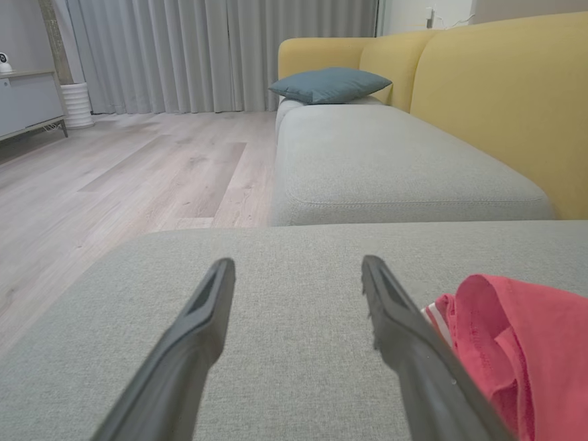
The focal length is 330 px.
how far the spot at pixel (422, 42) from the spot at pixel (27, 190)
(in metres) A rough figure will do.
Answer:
2.03 m.
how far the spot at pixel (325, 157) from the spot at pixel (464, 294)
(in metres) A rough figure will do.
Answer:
0.60 m.
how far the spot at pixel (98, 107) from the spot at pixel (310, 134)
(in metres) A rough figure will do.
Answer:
3.54 m.
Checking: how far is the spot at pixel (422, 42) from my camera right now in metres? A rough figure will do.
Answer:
1.50 m.
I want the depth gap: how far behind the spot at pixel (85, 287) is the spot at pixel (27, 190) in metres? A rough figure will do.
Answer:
1.27 m.
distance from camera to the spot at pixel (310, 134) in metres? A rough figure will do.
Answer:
1.00 m.
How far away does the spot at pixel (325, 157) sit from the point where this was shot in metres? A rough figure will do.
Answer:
0.78 m.
